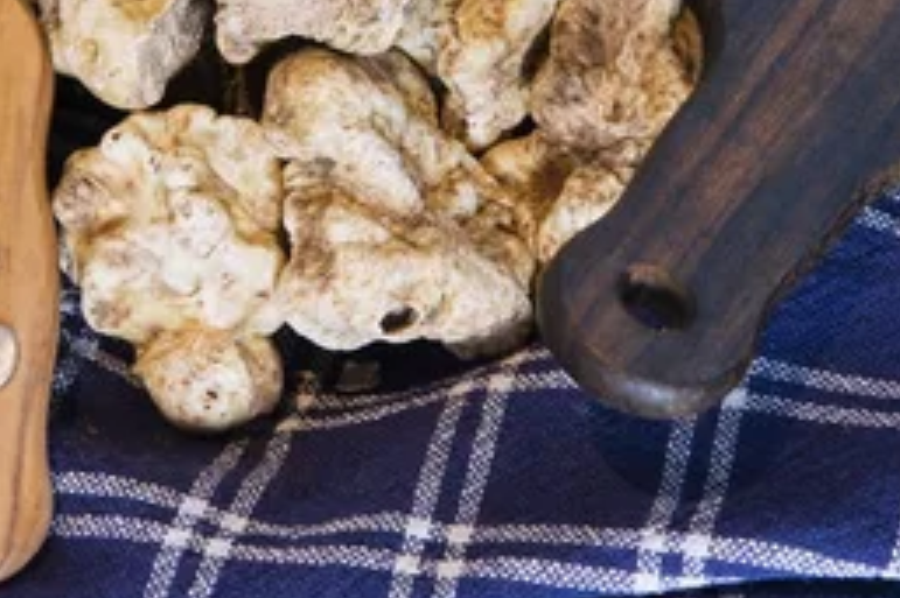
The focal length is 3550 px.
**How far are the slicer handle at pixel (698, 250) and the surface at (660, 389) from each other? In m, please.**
0.032 m

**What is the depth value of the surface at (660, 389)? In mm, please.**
697 mm

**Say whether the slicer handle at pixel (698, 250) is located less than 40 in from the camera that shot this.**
yes

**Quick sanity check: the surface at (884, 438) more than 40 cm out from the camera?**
yes

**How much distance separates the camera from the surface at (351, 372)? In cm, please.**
77.2 cm

